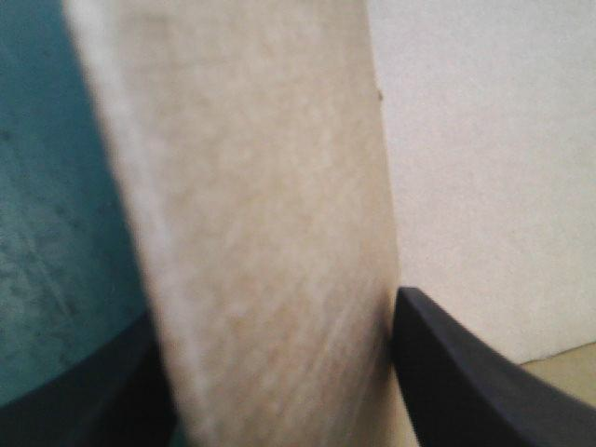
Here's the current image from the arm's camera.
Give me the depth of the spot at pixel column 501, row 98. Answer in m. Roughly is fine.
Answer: 0.17m.
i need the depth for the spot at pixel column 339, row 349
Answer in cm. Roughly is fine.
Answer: Somewhere near 10cm.
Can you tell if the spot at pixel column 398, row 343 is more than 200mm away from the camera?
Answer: no
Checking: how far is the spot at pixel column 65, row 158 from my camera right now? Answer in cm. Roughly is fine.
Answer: I'd estimate 15cm.
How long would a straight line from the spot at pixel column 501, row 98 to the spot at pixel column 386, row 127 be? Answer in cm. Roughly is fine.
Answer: About 5cm apart.
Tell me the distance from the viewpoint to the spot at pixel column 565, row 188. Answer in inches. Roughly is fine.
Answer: That's 7in.
